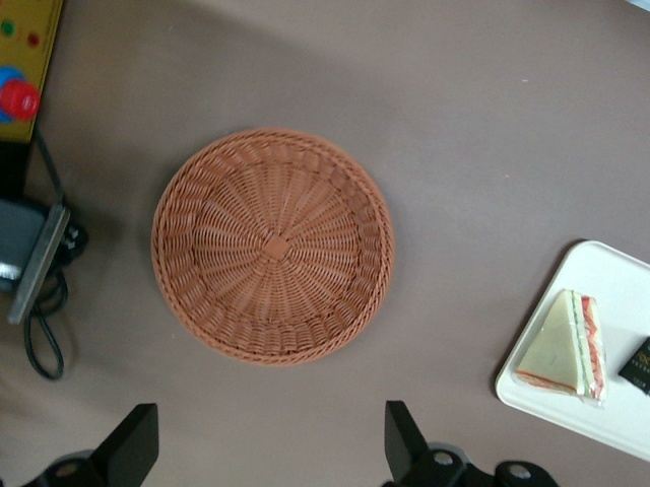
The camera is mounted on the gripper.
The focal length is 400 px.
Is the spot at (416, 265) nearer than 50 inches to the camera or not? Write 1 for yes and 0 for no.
1

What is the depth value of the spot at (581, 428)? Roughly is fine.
24 inches.

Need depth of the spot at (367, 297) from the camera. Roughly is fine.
20 inches.

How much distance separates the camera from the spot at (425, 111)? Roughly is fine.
20 inches.

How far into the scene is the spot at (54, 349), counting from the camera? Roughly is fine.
22 inches.

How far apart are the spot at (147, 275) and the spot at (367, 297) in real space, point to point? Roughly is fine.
12 inches.

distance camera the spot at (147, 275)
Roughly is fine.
21 inches.

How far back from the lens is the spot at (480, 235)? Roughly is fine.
21 inches.

